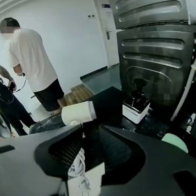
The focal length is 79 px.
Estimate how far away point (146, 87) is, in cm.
50.7
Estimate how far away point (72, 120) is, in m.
0.251
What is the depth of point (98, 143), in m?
0.220
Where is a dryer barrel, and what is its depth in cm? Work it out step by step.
Position in the image: (78, 112)
Edges: (61, 118), (94, 109)
Size in the image = sqrt((94 - 61)^2 + (118 - 109)^2) = 34 px
Actual size ≈ 11.7 cm
Distance from the camera = focal length * actual size / size in the image = 79 * 11.7 / 34 = 27.2 cm
